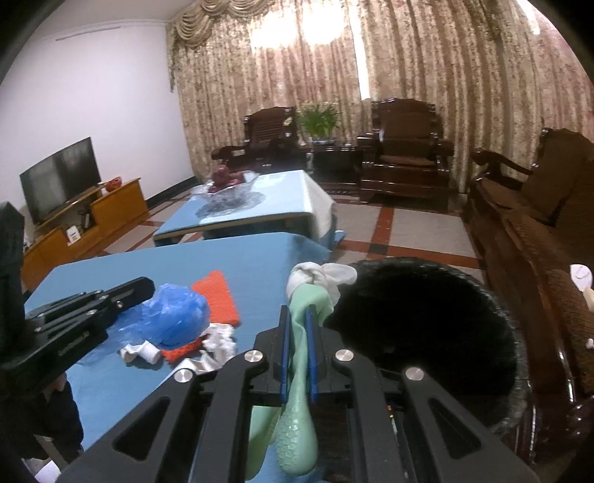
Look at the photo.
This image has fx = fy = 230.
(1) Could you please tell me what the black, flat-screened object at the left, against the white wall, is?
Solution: A television
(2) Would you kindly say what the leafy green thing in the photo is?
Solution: A potted plant
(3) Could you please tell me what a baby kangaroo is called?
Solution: A baby kangaroo is called a joey.
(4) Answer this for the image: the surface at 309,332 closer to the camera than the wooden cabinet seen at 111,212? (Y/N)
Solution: Y
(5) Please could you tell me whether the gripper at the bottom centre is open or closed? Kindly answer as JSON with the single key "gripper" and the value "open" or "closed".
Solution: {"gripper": "closed"}
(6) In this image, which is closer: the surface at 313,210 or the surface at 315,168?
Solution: the surface at 313,210
